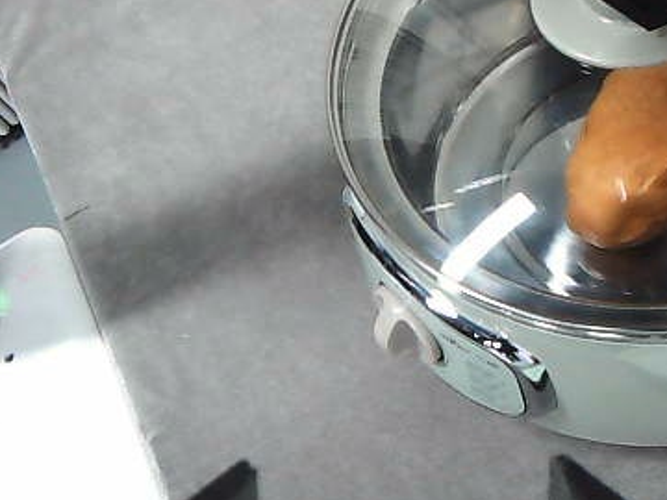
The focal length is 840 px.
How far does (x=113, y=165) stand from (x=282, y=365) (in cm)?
19.0

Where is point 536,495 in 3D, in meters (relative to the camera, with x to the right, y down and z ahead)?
(0.093, 0.113, 0.374)

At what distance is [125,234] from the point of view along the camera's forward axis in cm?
51.9

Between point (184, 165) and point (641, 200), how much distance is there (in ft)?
0.975

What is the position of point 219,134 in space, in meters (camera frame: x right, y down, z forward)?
(-0.071, -0.072, 0.536)

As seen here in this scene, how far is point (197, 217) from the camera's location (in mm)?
509

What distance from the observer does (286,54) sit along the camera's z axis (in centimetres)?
55.2

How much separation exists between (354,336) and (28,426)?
0.188 m

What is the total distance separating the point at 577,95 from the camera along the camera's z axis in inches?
16.95

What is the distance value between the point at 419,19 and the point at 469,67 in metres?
0.052

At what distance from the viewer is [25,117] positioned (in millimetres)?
595

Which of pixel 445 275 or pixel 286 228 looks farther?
pixel 286 228

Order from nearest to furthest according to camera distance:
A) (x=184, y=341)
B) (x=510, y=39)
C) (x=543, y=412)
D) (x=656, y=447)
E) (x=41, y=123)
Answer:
(x=543, y=412) < (x=656, y=447) < (x=510, y=39) < (x=184, y=341) < (x=41, y=123)

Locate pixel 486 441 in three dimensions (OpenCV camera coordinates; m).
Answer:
(0.073, 0.092, 0.393)

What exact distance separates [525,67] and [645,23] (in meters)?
0.163

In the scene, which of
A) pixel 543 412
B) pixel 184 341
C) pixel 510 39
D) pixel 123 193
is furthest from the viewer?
pixel 123 193

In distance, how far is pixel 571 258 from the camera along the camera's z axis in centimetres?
38.5

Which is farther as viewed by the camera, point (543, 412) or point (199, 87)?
point (199, 87)

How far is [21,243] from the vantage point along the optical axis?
0.541 metres

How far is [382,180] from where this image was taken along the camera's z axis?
33.1cm

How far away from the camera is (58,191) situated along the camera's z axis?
21.71 inches

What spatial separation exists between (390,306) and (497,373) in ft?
0.163

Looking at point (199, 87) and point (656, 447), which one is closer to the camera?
point (656, 447)
